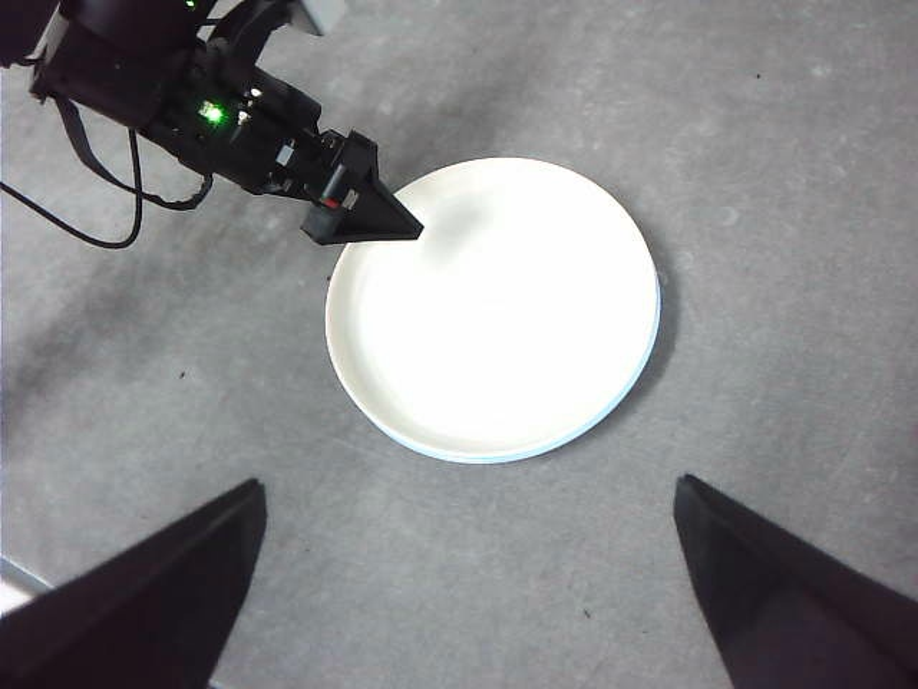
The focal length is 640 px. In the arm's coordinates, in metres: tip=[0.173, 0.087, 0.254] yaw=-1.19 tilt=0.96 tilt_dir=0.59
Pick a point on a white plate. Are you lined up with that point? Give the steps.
White plate: pixel (485, 338)
Where the gripper would land if it went straight down: (606, 653)
Error right in the picture ≈ -0.055 m
Error up in the picture ≈ 0.180 m
Picture right, in the arm's axes = (cos(yaw), sin(yaw)) = (cos(-1.19), sin(-1.19)) = (0.372, -0.928)
Picture up, in the arm's axes = (-sin(yaw), cos(yaw)) = (0.928, 0.372)
Move = error right × picture right + error up × picture up = -0.055 × (0.372, -0.928) + 0.180 × (0.928, 0.372) = (0.147, 0.118) m
Goal = tip + move = (0.173, 0.087) + (0.147, 0.118) = (0.320, 0.205) m
Length of the move = √(0.147² + 0.118²) = 0.189 m
Lined up (within 0.02 m)? 0.189 ≥ 0.02, so no
